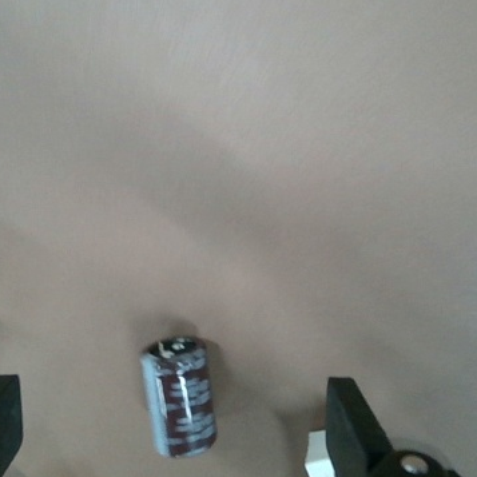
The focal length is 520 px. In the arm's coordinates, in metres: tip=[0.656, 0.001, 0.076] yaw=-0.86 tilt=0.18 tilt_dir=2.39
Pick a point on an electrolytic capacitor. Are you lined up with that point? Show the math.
Electrolytic capacitor: at (179, 396)
Where the gripper would land: (216, 319)
Gap right in the image ≈ -0.015 m
Gap up in the image ≈ -0.029 m
Image right, in the arm's axes = (cos(yaw), sin(yaw)) = (cos(-0.86), sin(-0.86)) = (0.652, -0.758)
Image up, in the arm's axes = (-sin(yaw), cos(yaw)) = (0.758, 0.652)
Move = gap right × image right + gap up × image up = -0.015 × (0.652, -0.758) + (-0.029) × (0.758, 0.652) = (-0.032, -0.008) m
New position = tip + move = (0.656, 0.001) + (-0.032, -0.008) = (0.624, -0.007) m
Length of the move = √((-0.032)² + (-0.008)²) = 0.033 m
Lined up (within 0.02 m)? 0.033 ≥ 0.02, so no
